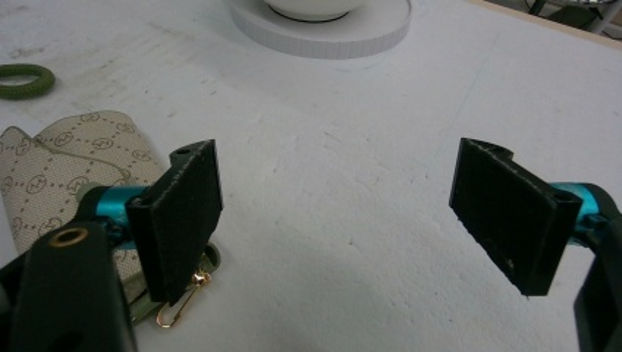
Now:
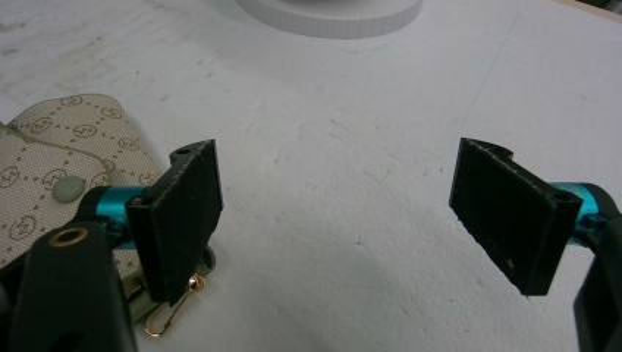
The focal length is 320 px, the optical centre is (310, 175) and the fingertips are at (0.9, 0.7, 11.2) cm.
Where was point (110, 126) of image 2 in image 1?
[125, 140]
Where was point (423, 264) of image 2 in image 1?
[410, 262]
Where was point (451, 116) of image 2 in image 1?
[435, 128]
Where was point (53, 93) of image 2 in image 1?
[70, 111]
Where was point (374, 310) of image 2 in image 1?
[366, 302]
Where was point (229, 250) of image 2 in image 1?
[232, 250]
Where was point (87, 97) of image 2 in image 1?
[103, 114]
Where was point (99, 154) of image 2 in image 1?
[116, 164]
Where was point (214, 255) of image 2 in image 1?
[219, 254]
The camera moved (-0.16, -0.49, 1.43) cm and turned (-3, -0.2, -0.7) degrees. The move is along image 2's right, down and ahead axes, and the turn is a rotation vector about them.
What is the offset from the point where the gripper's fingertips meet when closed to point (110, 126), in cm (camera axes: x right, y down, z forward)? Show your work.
Match in image 1: (125, 140)
Lens distortion: small
Corrected for the turn = (125, 140) rotated by (3, 0.2, 0.7) degrees = (126, 121)
Disparity in x = 126 - 110 = 16 px
Pixels from centre = 126 - 310 = -184 px
Depth = (focal length * move right - pixels from centre * move ahead) / disparity = (320 * (-0.16) - (-184) * 1.43) / 16 = (-51.2 - (-263.12)) / 16 = 211.92 / 16 = 13.2 cm
Right of the camera = (x - centre x) * depth / focal length = (110 - 310) * 13.2 / 320 = -8.2 cm
Down from the camera = (y - centre y) * depth / focal length = (126 - 175) * 13.2 / 320 = -2.0 cm
Offset = (right, down, depth) - fingertips = (-8.2, -2.0, 13.2) - (0.9, 0.7, 11.2) = (-9.1, -2.7, 2.0) cm
Between the fingers? no
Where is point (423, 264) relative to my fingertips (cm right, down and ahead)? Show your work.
Match in image 1: (410, 262)
Lens distortion: small
Corrected for the turn = (410, 262) rotated by (3, 0.2, 0.7) degrees = (409, 246)
Disparity in y = 246 - 264 = -18 px
Pixels from centre = 246 - 175 = 71 px
Depth = (focal length * move down - pixels from centre * move ahead) / disparity = (320 * (-0.49) - 71 * 1.43) / (-18) = (-156.8 - 101.53) / (-18) = -258.33 / (-18) = 14.4 cm
Right of the camera = (x - centre x) * depth / focal length = (423 - 310) * 14.4 / 320 = 5.1 cm
Down from the camera = (y - centre y) * depth / focal length = (264 - 175) * 14.4 / 320 = 4.0 cm
Offset = (right, down, depth) - fingertips = (5.1, 4.0, 14.4) - (0.9, 0.7, 11.2) = (4.2, 3.3, 3.2) cm
Between the fingers? no
